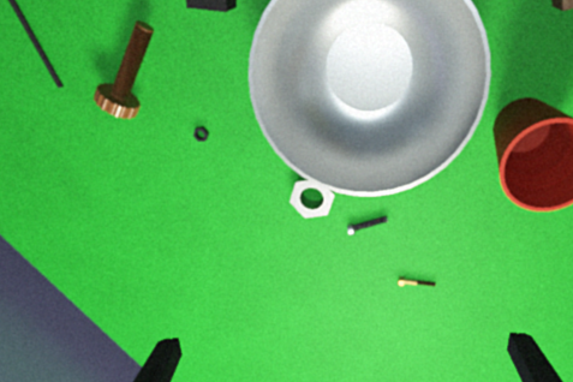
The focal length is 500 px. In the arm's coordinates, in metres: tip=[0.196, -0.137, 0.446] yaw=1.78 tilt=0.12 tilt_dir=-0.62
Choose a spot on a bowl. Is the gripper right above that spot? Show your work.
Bowl: pixel (369, 77)
Going straight down, the gripper lands at: (372, 62)
Offset right in the picture ≈ -0.003 m
Offset up in the picture ≈ -0.013 m
Picture right, in the arm's axes = (cos(yaw), sin(yaw)) = (cos(1.78), sin(1.78)) = (-0.208, 0.978)
Picture up, in the arm's axes = (-sin(yaw), cos(yaw)) = (-0.978, -0.208)
Move = offset right · picture right + offset up · picture up = -0.003 · (-0.208, 0.978) + (-0.013) · (-0.978, -0.208) = (0.013, 0.000) m
New position = tip + move = (0.196, -0.137) + (0.013, 0.000) = (0.209, -0.137) m
Length of the move = √(0.013² + 0.000²) = 0.013 m
Lined up (within 0.02 m)? 0.013 < 0.02, so yes
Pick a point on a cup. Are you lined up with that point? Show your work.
Cup: pixel (544, 155)
Going straight down, the gripper lands at: (372, 62)
Offset right in the picture ≈ 0.152 m
Offset up in the picture ≈ -0.075 m
Picture right, in the arm's axes = (cos(yaw), sin(yaw)) = (cos(1.78), sin(1.78)) = (-0.208, 0.978)
Picture up, in the arm's axes = (-sin(yaw), cos(yaw)) = (-0.978, -0.208)
Move = offset right · picture right + offset up · picture up = 0.152 · (-0.208, 0.978) + (-0.075) · (-0.978, -0.208) = (0.042, 0.164) m
New position = tip + move = (0.196, -0.137) + (0.042, 0.164) = (0.238, 0.027) m
Length of the move = √(0.042² + 0.164²) = 0.169 m
Lined up (within 0.02 m)? 0.169 ≥ 0.02, so no
